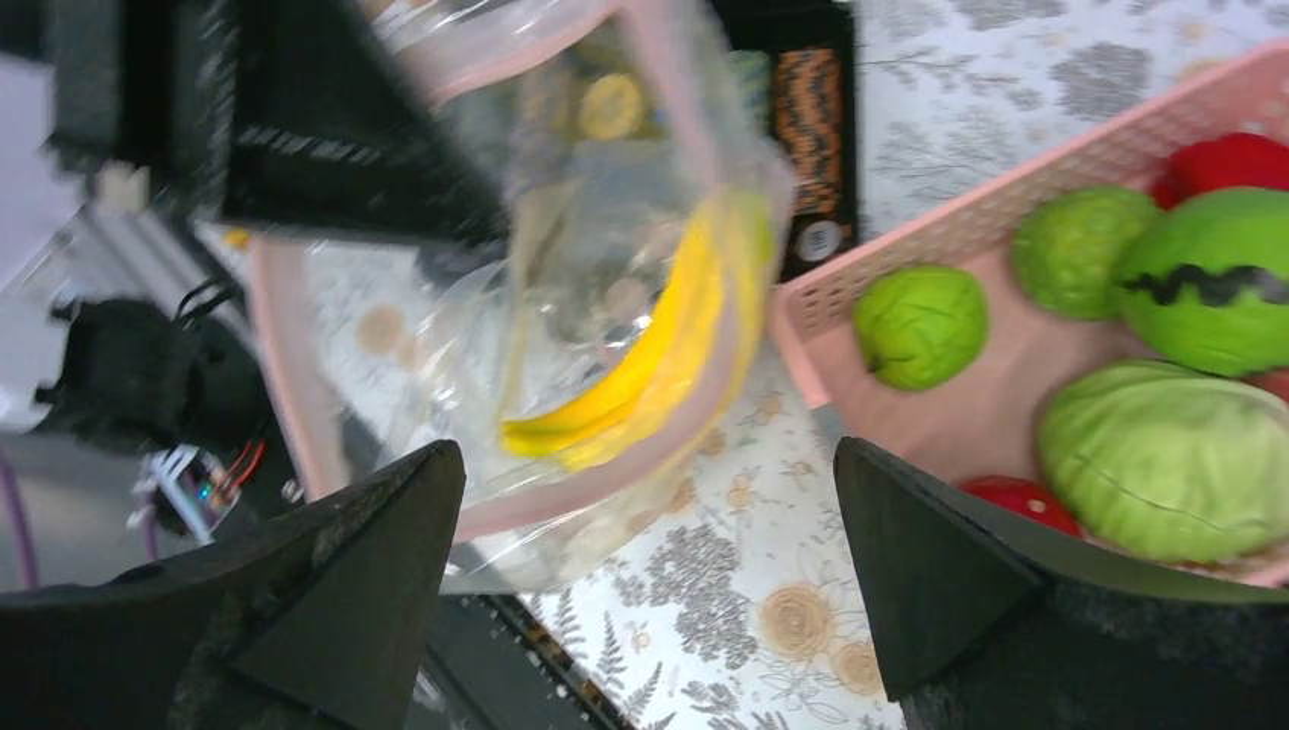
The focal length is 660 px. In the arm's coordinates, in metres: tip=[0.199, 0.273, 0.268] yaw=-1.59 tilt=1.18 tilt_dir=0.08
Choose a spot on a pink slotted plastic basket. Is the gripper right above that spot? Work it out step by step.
Pink slotted plastic basket: pixel (973, 212)
Going straight down, the gripper lands at: (760, 527)
Gap right in the image ≈ 0.126 m
Gap up in the image ≈ 0.153 m
Image right, in the arm's axes = (cos(yaw), sin(yaw)) = (cos(-1.59), sin(-1.59)) = (-0.019, -1.000)
Image up, in the arm's axes = (-sin(yaw), cos(yaw)) = (1.000, -0.019)
Move = gap right · image right + gap up · image up = 0.126 · (-0.019, -1.000) + 0.153 · (1.000, -0.019) = (0.151, -0.129) m
Target = tip + move = (0.199, 0.273) + (0.151, -0.129) = (0.350, 0.144) m
Length of the move = √(0.151² + (-0.129)²) = 0.199 m
Lined up (within 0.02 m)? 0.199 ≥ 0.02, so no
